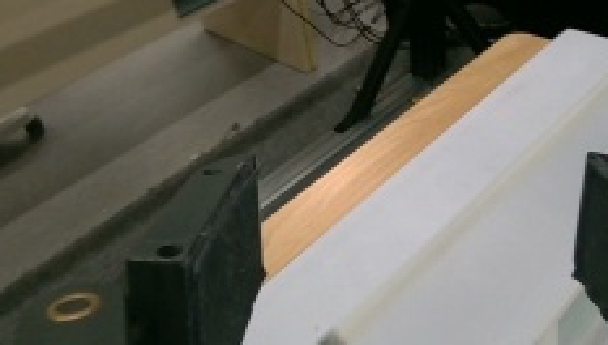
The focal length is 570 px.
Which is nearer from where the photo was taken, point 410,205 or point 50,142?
point 410,205

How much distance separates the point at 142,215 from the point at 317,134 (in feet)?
1.648

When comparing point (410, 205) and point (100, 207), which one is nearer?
point (410, 205)

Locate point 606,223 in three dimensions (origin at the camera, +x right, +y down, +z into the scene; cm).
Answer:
(4.9, 0.8, 8.7)

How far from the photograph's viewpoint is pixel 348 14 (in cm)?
198.5

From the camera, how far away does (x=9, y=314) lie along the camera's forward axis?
4.152 ft

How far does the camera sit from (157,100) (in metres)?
1.793

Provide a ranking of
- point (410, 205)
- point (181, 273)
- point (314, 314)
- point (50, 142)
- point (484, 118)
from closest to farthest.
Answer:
point (181, 273), point (314, 314), point (410, 205), point (484, 118), point (50, 142)

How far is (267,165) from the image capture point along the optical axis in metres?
1.520

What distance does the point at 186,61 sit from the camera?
194.3cm

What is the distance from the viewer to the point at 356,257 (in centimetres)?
42.5

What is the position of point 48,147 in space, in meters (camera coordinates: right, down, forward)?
(-0.725, -0.072, 1.695)

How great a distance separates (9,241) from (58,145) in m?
0.363

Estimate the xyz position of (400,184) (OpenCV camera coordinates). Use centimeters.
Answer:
(8.2, 1.0, 47.5)

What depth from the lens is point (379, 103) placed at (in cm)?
159.2

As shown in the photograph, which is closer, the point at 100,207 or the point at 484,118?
the point at 484,118

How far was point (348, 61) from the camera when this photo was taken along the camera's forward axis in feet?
5.891

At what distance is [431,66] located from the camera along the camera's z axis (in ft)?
5.297

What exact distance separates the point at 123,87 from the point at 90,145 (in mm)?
290

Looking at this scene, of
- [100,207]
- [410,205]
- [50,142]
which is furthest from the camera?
[50,142]

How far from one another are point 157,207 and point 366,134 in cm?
56.1

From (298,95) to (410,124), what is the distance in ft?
3.764

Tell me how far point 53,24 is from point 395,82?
0.909 meters
